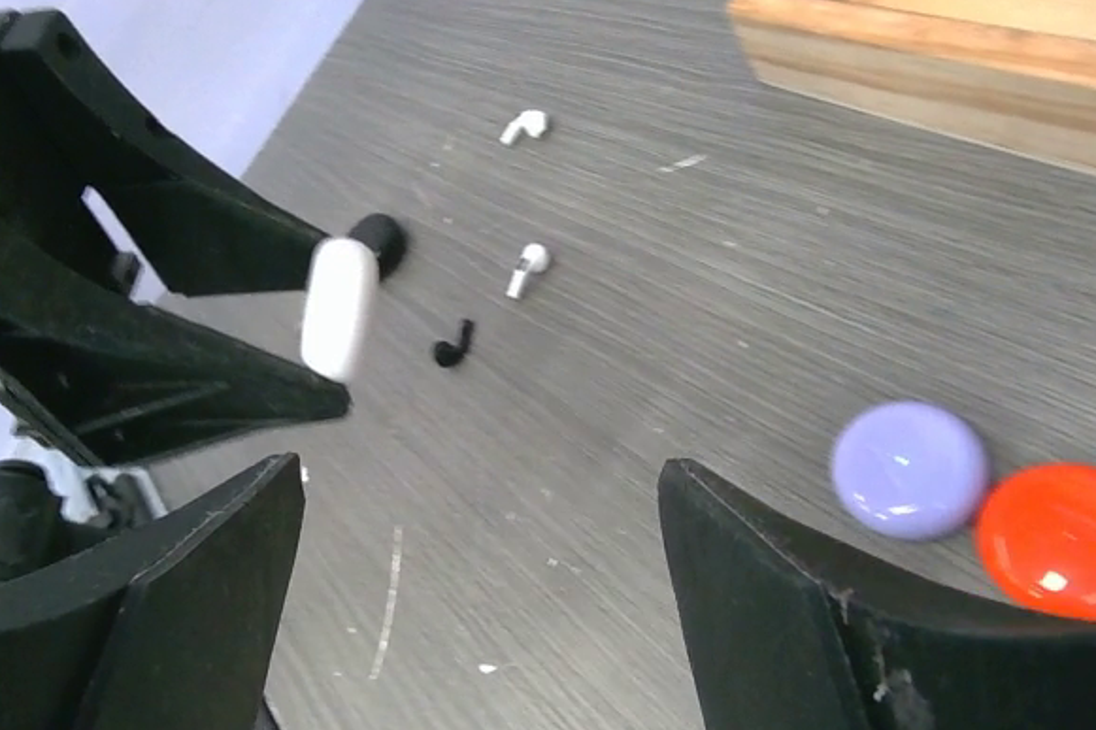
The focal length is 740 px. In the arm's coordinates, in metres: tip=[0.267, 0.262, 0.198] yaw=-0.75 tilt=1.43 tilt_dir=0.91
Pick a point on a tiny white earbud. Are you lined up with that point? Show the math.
Tiny white earbud: pixel (534, 257)
Where the gripper would land, going straight down: (752, 630)
Gap right in the picture ≈ -0.078 m
Gap up in the picture ≈ 0.206 m
Picture right, in the arm's axes = (cos(yaw), sin(yaw)) = (cos(-0.75), sin(-0.75)) = (0.732, -0.682)
Picture up, in the arm's axes = (-sin(yaw), cos(yaw)) = (0.682, 0.732)
Move = gap right × picture right + gap up × picture up = -0.078 × (0.732, -0.682) + 0.206 × (0.682, 0.732) = (0.083, 0.204) m
Goal = tip + move = (0.267, 0.262) + (0.083, 0.204) = (0.350, 0.466) m
Length of the move = √(0.083² + 0.204²) = 0.220 m
Lined up (within 0.02 m)? 0.220 ≥ 0.02, so no
